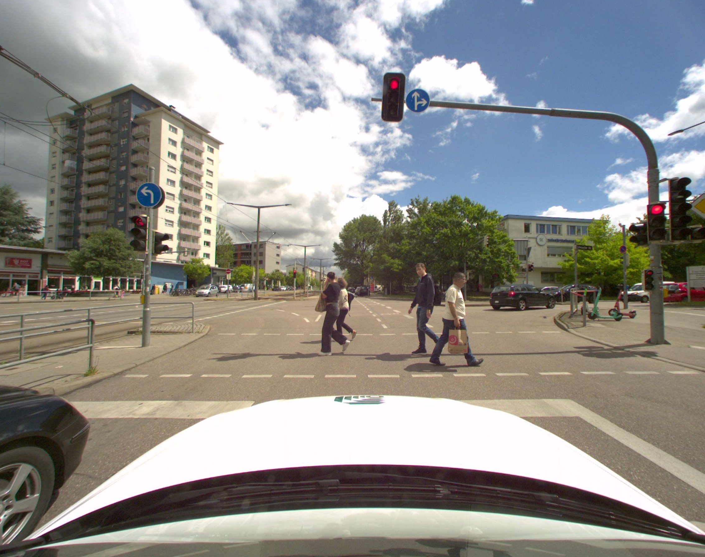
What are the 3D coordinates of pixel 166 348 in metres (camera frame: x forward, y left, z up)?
(6.88, 4.20, -1.57)

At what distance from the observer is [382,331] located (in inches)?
375

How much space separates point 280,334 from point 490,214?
32845 millimetres

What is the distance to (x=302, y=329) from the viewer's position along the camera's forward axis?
996 centimetres

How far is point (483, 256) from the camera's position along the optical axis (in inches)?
1236

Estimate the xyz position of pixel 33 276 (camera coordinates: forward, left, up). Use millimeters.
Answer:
(41711, 43314, 289)

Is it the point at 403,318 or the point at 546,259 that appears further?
the point at 546,259

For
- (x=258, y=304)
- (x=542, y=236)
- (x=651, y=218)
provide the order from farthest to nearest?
(x=542, y=236)
(x=258, y=304)
(x=651, y=218)

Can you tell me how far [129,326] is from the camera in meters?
11.1

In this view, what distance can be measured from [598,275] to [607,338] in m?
37.3

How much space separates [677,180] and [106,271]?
52.6 meters

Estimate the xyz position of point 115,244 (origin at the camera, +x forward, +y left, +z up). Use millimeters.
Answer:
(41117, 31752, 4503)

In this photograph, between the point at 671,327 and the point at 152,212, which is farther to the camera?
the point at 671,327

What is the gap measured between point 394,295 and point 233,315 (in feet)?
102

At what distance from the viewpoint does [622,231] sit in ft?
119

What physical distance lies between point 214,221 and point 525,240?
213 ft

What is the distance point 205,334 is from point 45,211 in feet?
297

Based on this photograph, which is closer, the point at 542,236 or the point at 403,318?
the point at 403,318

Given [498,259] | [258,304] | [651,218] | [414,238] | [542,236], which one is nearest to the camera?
[651,218]

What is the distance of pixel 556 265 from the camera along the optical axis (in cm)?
4000

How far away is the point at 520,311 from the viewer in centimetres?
1541

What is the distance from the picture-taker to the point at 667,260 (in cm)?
4017

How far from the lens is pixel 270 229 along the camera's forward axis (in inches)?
1151
